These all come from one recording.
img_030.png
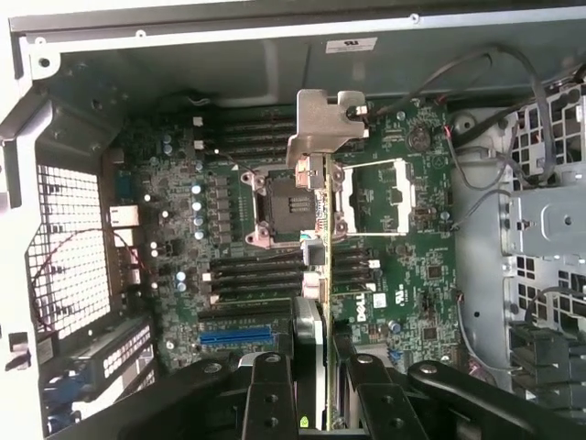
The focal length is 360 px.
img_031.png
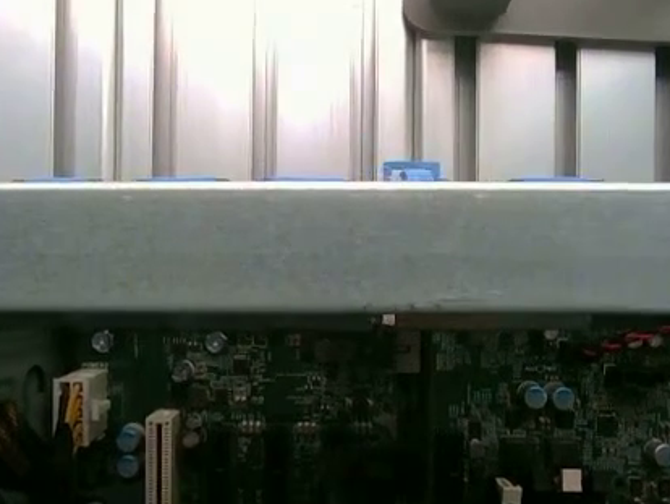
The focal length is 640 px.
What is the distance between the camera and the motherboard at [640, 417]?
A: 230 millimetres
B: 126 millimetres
A
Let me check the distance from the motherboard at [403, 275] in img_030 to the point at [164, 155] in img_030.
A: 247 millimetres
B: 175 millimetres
A
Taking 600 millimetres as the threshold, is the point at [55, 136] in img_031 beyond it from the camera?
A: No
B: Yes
A
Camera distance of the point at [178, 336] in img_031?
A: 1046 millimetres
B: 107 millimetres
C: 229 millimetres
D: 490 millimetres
C
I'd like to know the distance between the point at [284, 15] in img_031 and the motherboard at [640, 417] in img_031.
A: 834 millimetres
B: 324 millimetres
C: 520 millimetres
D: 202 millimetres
D
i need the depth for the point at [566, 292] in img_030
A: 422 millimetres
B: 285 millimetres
B
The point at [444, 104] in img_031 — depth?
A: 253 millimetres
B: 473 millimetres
A
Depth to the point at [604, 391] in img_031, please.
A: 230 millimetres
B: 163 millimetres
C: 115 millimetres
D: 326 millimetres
A
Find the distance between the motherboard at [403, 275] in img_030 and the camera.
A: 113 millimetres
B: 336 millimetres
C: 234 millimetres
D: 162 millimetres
B
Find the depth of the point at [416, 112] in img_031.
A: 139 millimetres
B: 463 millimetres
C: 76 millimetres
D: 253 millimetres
D
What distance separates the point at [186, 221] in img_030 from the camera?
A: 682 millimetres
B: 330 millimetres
B
